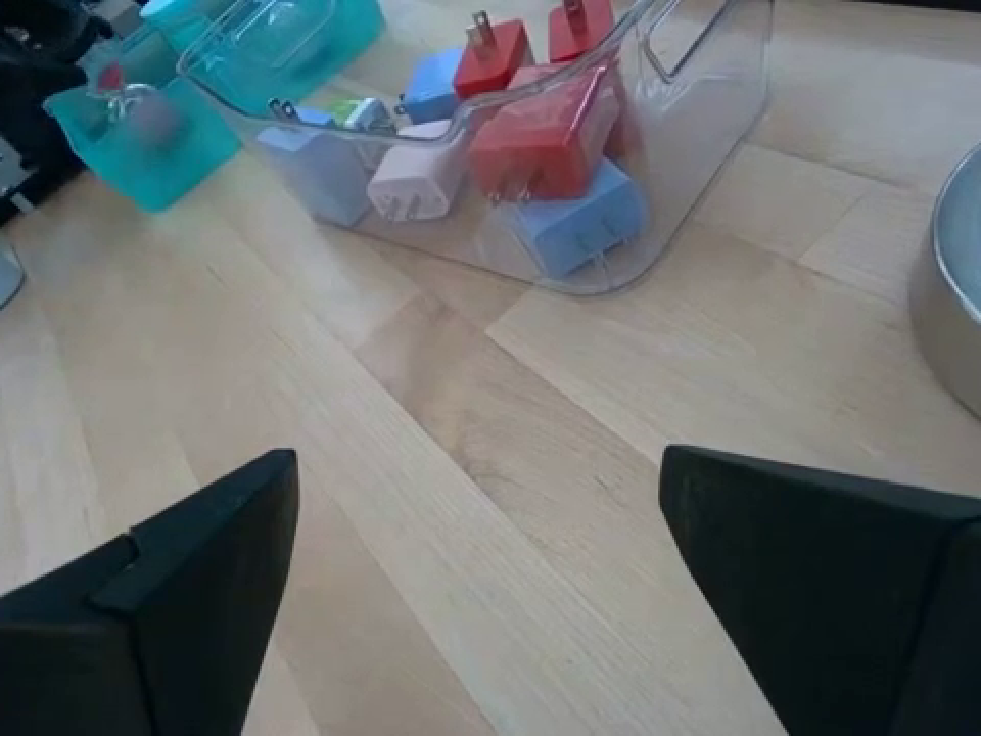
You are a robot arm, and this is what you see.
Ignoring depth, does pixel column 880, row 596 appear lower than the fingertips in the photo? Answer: yes
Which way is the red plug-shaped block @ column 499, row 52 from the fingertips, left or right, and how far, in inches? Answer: right: 0.9 in
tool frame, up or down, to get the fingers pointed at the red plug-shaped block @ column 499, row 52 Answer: up
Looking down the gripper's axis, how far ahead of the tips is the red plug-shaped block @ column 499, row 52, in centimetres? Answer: 23.9 cm
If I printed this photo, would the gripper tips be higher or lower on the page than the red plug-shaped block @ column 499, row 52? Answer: lower
